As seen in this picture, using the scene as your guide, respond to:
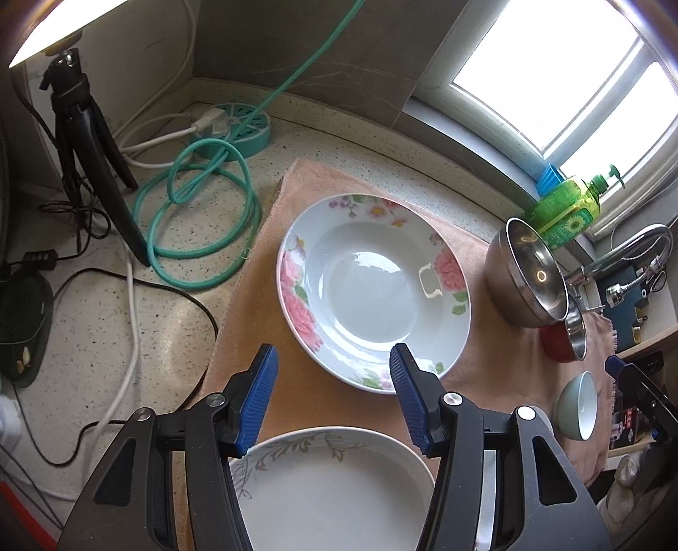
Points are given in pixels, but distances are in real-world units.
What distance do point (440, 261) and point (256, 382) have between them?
21.4 cm

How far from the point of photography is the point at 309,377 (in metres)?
0.186

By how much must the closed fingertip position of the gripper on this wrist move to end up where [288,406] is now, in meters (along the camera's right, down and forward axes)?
(-0.033, 0.056, 0.042)

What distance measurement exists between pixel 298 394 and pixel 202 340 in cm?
9.5

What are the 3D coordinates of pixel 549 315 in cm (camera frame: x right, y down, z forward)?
(23.3, 3.7, 20.9)

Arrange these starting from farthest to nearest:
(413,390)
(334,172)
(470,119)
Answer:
(470,119) → (334,172) → (413,390)

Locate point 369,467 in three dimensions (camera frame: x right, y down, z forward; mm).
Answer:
(27, 142, 162)

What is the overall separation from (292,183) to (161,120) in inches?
9.80

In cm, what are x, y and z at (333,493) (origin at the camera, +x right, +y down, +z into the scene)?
(-0.1, 16.0, 14.9)

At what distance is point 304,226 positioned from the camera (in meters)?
0.206

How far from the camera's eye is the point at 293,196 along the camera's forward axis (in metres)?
0.242

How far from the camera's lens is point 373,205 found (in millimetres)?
241

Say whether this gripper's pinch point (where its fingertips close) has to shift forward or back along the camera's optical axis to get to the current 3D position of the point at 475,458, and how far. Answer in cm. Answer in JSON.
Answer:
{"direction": "back", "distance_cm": 8.2}

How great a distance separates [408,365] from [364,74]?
15.21 inches

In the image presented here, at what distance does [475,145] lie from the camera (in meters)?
0.383

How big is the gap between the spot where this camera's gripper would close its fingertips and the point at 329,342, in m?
0.053

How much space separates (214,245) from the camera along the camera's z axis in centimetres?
23.3

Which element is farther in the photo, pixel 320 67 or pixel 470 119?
pixel 470 119

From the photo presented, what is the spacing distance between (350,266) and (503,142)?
0.485 meters

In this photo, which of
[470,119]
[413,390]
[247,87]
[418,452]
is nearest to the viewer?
[413,390]

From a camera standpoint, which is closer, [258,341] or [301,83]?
[258,341]

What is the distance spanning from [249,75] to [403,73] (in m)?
0.237

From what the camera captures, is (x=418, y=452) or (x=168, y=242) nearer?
(x=418, y=452)

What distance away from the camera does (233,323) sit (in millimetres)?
177

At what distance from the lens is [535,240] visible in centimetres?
28.6

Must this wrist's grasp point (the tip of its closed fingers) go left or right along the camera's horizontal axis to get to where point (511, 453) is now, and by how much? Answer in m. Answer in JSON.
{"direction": "right", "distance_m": 0.054}

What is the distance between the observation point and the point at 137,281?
19.4 centimetres
